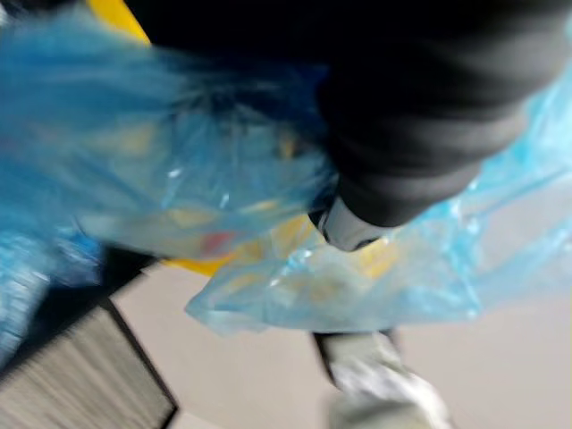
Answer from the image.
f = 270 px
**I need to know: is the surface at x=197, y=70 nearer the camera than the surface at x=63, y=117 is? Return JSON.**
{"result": true}

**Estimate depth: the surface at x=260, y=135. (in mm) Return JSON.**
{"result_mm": 80}

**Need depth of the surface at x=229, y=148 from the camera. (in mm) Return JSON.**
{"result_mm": 86}

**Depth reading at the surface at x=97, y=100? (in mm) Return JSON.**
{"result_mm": 95}

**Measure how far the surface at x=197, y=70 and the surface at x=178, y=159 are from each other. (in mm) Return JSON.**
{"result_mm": 31}

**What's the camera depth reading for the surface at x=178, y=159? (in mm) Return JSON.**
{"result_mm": 96}

